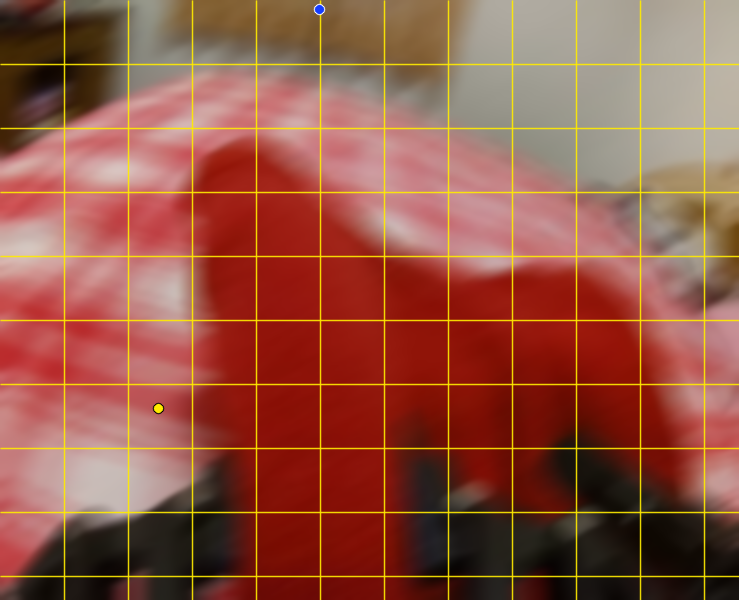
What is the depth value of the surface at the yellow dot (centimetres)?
19.1
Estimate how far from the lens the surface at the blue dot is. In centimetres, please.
143.8
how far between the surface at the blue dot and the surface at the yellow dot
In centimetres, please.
192.5
